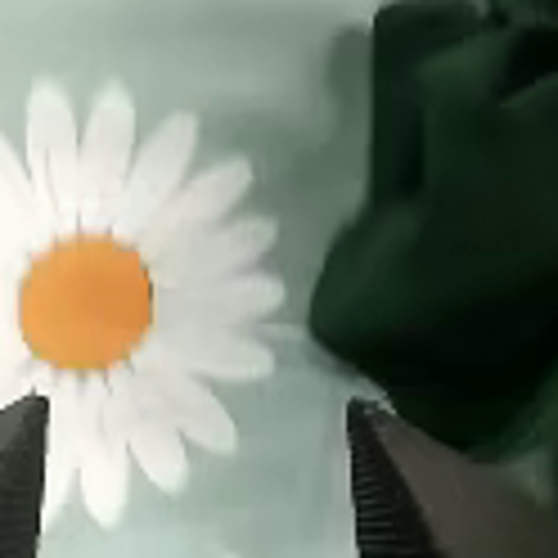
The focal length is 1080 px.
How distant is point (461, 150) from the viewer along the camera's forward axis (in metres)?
0.278

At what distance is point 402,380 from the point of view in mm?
315

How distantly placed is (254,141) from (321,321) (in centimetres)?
5.6

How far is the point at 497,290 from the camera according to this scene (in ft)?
0.914

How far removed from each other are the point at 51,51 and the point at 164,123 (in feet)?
0.118

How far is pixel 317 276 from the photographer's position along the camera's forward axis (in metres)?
0.318

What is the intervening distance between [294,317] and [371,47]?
8.4 centimetres

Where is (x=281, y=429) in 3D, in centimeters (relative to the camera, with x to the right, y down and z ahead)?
(0.1, 4.4, 31.5)

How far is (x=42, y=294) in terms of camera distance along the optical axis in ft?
0.904

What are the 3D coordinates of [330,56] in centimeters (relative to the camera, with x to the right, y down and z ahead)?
(1.5, -6.5, 31.8)

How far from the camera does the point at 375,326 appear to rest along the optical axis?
0.305m

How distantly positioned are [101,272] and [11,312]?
0.026m

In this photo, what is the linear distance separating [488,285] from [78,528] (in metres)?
0.124

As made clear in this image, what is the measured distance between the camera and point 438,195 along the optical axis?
28.3 centimetres

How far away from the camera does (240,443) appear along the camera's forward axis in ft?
1.010

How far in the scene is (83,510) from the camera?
28.5 cm

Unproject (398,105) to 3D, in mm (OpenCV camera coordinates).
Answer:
(35, -50, 317)

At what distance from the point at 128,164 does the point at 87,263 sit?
29mm
